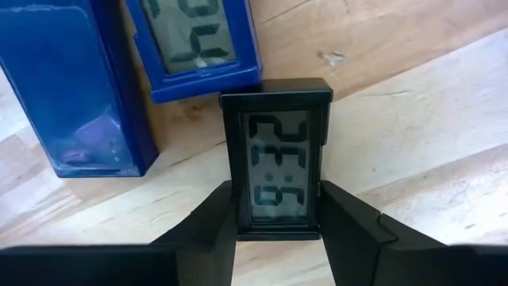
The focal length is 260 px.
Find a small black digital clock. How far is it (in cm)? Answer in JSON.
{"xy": [275, 110], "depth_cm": 8.1}
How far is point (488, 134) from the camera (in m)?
0.095
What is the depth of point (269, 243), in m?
0.129
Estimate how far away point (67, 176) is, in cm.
9.4
